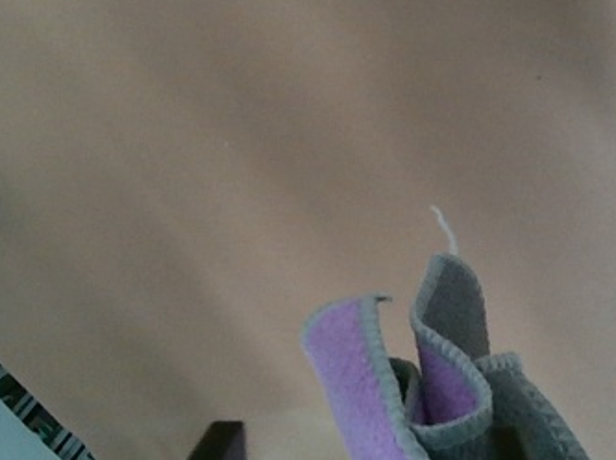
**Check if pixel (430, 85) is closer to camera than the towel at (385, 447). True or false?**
false

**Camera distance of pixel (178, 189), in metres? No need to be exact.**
0.55m

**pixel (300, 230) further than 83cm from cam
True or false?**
false

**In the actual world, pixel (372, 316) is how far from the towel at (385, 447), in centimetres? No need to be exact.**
3cm

